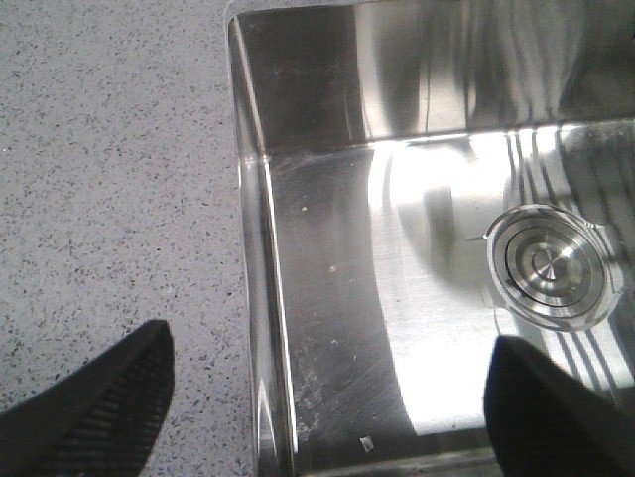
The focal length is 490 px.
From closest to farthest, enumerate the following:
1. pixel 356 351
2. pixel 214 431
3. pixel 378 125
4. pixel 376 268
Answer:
1. pixel 214 431
2. pixel 356 351
3. pixel 376 268
4. pixel 378 125

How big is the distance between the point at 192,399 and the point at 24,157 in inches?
7.45

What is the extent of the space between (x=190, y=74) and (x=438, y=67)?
25.2cm

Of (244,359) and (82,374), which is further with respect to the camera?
(244,359)

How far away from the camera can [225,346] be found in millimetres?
263

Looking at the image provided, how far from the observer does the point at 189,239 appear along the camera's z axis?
0.953 ft

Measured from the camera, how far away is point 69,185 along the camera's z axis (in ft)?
1.005

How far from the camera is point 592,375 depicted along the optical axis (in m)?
0.431

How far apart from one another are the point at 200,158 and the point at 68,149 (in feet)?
0.279

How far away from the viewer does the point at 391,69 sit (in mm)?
470

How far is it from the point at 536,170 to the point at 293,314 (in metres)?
0.308

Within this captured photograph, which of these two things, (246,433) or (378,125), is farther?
(378,125)

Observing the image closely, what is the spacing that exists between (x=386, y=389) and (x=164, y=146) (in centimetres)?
26.3

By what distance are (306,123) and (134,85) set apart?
8.42 inches

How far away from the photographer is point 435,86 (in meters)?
0.504

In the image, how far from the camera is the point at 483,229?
51.9cm

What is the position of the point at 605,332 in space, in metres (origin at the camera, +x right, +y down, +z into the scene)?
(0.283, 0.107, 0.460)

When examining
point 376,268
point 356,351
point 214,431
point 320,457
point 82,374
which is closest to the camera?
point 82,374

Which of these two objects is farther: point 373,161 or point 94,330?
point 373,161

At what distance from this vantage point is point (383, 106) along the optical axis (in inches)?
20.49

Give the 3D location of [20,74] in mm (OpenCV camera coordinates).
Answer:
(-199, -101, 344)

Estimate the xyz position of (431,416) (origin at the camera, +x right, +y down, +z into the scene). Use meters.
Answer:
(0.112, 0.176, 0.435)

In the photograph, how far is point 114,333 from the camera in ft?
0.873
